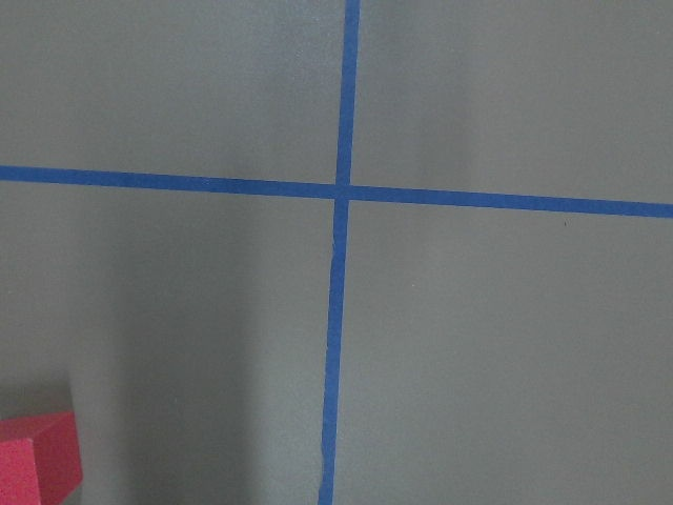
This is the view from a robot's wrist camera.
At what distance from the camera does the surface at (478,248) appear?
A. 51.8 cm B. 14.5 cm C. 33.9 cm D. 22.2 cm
C. 33.9 cm
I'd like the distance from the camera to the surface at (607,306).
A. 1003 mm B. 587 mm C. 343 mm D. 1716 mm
C. 343 mm
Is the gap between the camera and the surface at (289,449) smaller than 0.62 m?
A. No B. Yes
B. Yes
